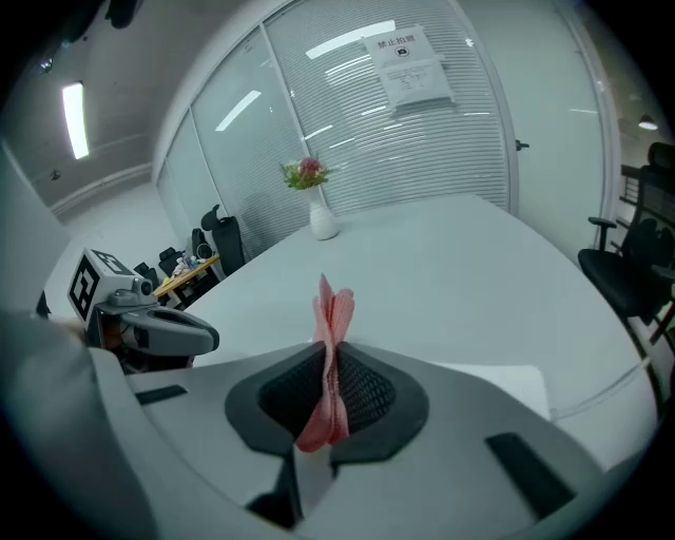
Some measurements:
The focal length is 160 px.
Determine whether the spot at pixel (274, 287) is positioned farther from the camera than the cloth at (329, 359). yes
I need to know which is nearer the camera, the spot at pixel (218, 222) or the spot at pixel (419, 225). spot at pixel (419, 225)
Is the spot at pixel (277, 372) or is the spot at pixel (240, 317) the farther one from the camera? spot at pixel (240, 317)
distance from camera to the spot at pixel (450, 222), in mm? 404
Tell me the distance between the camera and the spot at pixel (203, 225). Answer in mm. 1244
